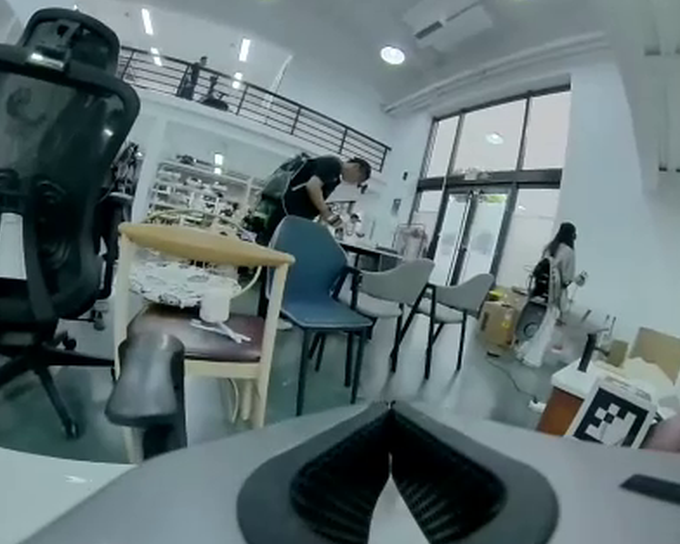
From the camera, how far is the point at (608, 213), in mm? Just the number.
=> 2120
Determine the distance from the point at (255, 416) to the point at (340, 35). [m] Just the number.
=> 6.846
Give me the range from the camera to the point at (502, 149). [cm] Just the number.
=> 395.5
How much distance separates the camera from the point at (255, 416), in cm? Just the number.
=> 64.8
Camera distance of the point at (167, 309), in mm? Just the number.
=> 767
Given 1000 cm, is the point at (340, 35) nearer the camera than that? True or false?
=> True
